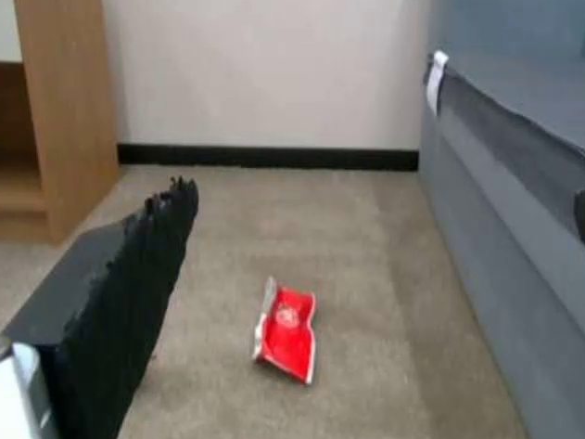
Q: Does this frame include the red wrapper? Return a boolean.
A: True
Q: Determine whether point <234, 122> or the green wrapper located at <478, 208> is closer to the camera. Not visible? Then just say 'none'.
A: none
